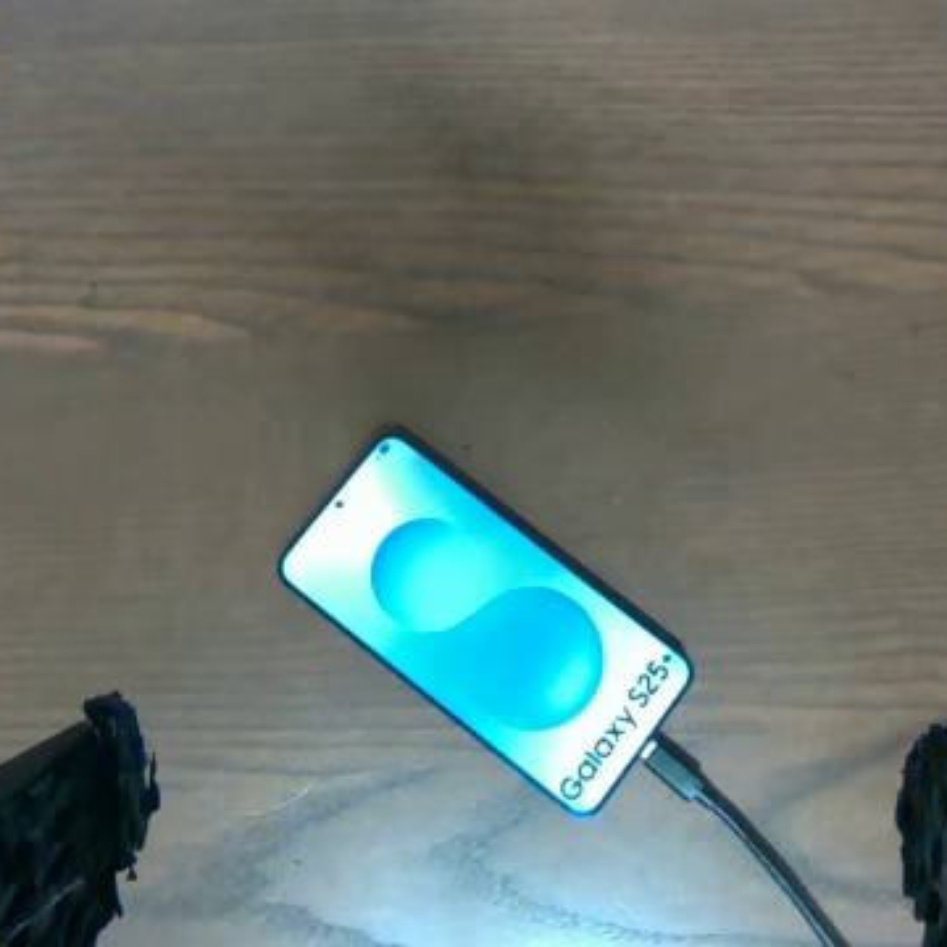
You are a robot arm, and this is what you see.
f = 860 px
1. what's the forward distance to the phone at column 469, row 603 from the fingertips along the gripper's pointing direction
207 mm
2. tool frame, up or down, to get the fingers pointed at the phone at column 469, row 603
down
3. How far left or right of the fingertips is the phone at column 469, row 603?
21 mm left
